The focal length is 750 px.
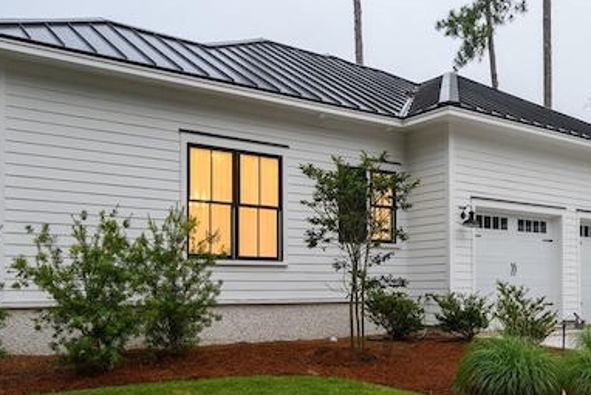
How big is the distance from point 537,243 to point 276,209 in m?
5.73

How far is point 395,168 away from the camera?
1373 cm

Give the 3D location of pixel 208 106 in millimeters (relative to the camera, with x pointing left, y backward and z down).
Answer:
(1333, -11467, -1396)

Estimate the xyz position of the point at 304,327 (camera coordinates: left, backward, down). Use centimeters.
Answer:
(-14, -1235, 212)

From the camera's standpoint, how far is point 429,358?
10.1 m

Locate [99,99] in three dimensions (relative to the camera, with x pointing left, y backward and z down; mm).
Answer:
(2722, -10483, -1359)

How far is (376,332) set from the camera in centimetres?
1308

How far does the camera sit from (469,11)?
1031 inches

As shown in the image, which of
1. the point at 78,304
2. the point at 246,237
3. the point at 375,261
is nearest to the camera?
the point at 78,304

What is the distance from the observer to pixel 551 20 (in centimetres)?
2391

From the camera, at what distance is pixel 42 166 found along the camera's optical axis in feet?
32.7

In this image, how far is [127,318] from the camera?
28.0 feet

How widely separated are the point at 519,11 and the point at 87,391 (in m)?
22.8

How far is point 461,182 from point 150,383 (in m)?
7.09

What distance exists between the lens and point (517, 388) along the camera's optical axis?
7.92 m

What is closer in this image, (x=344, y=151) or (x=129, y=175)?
(x=129, y=175)

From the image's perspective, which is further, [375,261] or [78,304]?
[375,261]

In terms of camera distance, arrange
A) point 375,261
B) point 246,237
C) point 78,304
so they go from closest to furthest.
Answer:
point 78,304 < point 375,261 < point 246,237

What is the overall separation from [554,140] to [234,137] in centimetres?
638

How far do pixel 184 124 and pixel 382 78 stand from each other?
7074 millimetres

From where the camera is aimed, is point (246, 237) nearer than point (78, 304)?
No

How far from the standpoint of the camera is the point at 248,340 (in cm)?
1167

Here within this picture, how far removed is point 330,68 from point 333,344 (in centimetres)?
698
